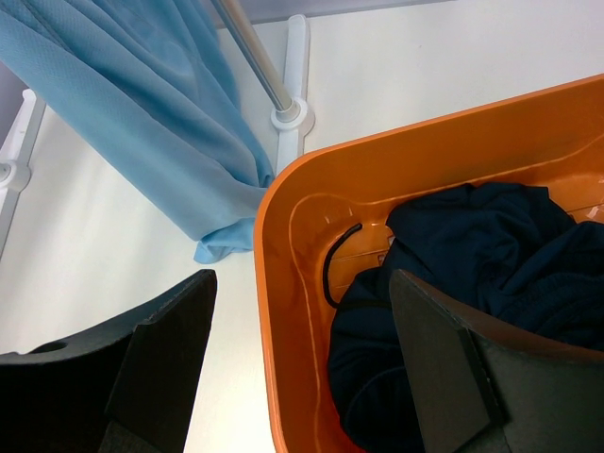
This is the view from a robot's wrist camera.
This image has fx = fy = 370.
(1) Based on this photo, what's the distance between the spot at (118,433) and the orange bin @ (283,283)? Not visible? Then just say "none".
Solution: approx. 24.3 centimetres
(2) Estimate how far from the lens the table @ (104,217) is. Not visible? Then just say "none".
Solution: approx. 56.7 centimetres
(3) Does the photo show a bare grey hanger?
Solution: no
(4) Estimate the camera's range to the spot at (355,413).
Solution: approx. 30.6 centimetres
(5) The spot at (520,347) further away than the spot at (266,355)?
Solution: no
